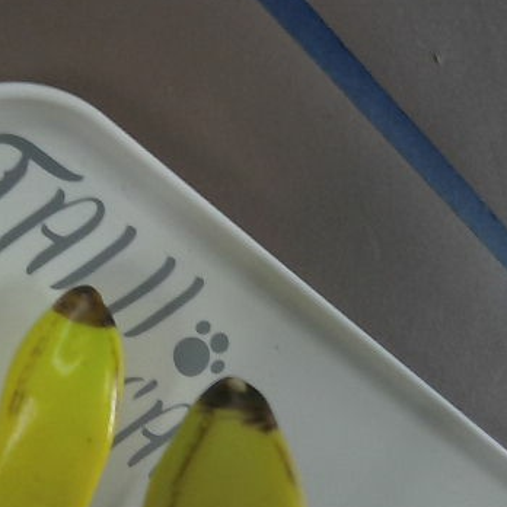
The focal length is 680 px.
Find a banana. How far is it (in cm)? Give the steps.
Position in the image: (220, 488)
Edge pixels: (150, 476), (297, 476)
Size in the image = 297 - 150 = 147 px
Actual size: about 3.1 cm
Depth = focal length * actual size / size in the image = 680 * 3.1 / 147 = 14.3 cm
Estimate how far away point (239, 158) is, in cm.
20.1
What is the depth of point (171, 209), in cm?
19.5
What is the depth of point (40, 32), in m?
0.173
